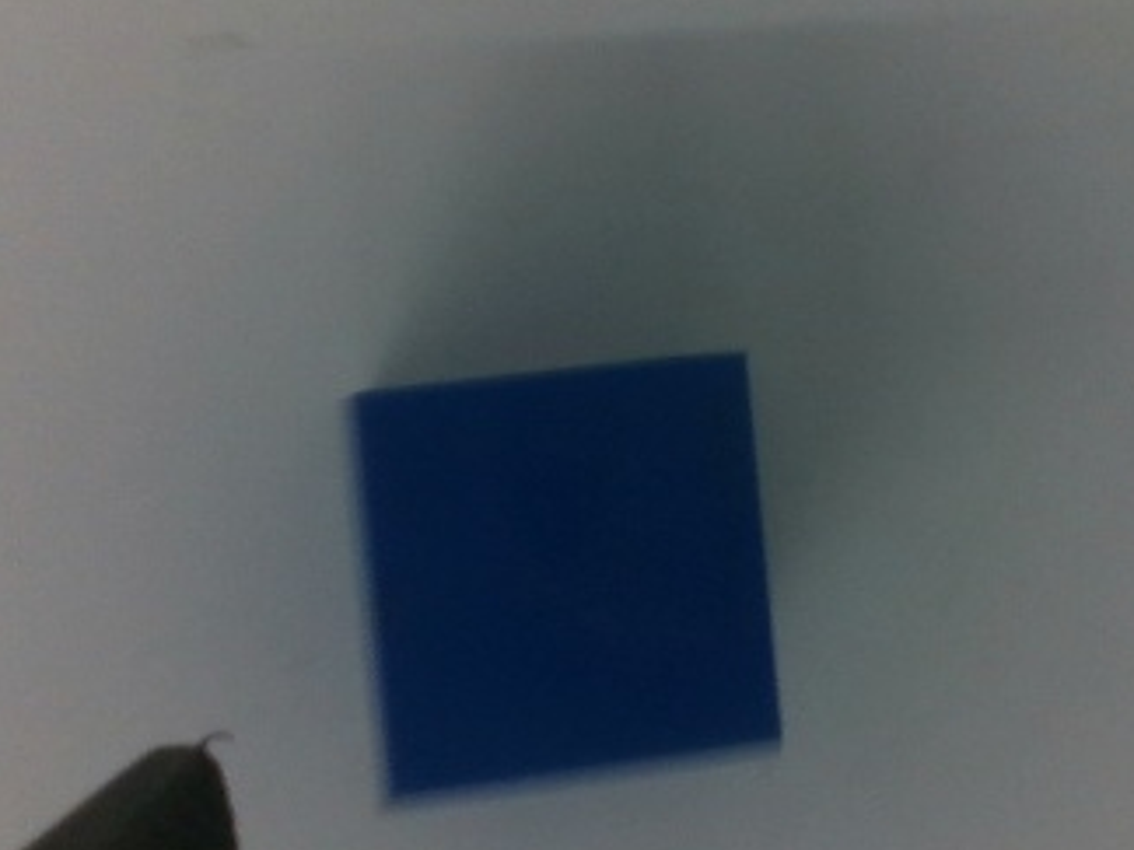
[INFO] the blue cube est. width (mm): 52
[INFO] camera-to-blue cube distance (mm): 204
